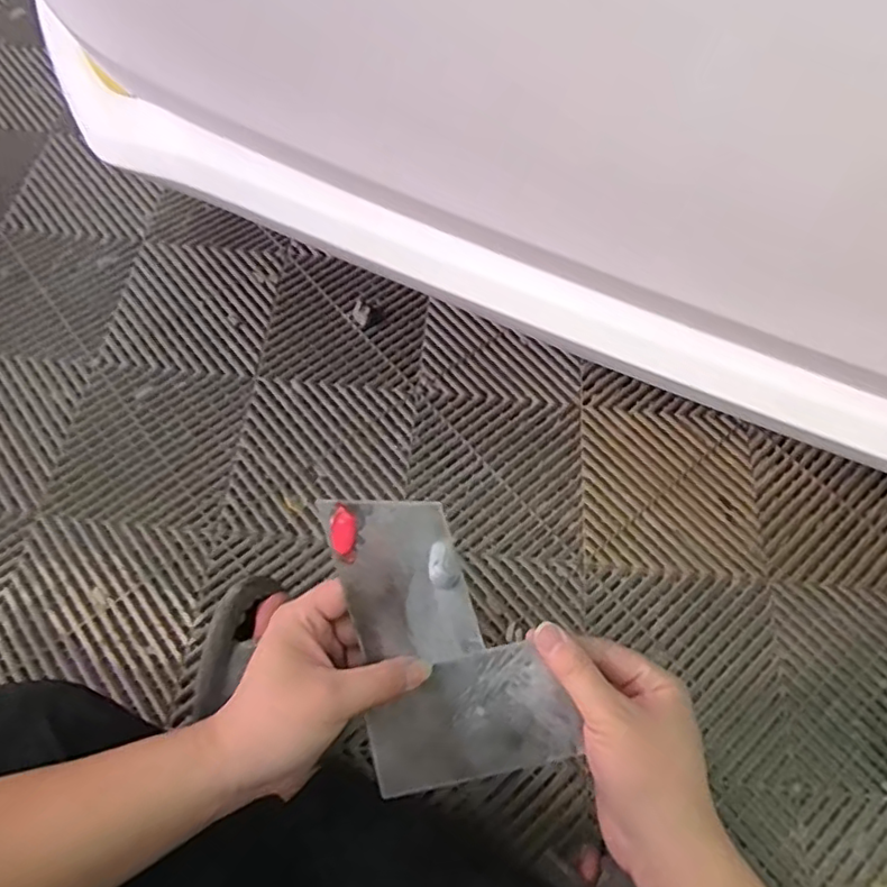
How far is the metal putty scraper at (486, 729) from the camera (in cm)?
41.6
